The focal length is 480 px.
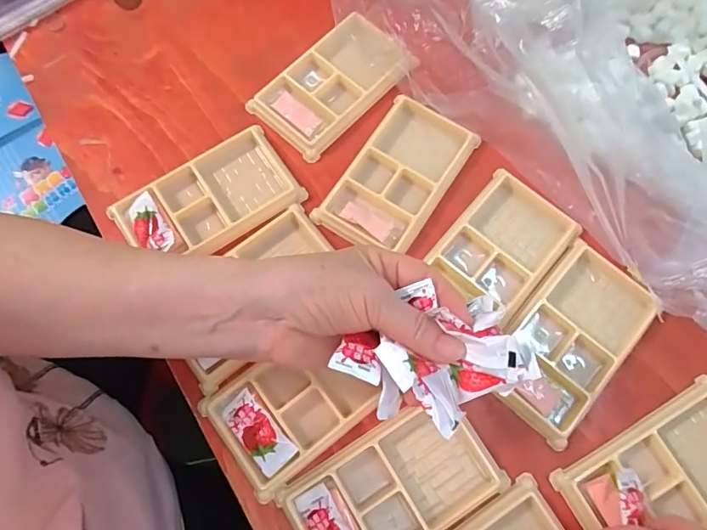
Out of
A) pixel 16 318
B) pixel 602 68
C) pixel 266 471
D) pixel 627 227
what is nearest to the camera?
pixel 16 318

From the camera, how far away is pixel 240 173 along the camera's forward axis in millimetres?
396

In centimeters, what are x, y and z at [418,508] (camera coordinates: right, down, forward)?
(4.3, 16.2, 31.7)

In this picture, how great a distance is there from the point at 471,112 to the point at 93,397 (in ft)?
1.251

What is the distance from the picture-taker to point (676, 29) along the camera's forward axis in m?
0.432

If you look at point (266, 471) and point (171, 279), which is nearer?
point (171, 279)

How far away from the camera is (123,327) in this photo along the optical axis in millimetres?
266

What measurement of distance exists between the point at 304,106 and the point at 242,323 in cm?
22.0

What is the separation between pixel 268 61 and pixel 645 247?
0.336 metres

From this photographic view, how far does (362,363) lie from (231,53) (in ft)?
1.034

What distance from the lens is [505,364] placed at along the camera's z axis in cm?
25.8

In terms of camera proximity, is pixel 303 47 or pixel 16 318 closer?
pixel 16 318

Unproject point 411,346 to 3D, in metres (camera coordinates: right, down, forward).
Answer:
(0.032, 0.046, 0.265)

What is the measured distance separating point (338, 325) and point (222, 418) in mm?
127

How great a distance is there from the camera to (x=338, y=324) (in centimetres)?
26.2

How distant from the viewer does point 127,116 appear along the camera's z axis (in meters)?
0.410

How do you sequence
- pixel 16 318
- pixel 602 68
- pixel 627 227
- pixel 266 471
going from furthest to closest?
pixel 602 68, pixel 627 227, pixel 266 471, pixel 16 318

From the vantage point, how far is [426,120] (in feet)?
1.321

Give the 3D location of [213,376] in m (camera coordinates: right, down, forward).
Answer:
(-0.098, 0.079, 0.335)

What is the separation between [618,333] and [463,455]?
0.491 ft

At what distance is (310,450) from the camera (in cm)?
31.9

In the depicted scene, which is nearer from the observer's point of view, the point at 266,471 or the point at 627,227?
the point at 266,471

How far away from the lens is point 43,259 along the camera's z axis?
10.21 inches
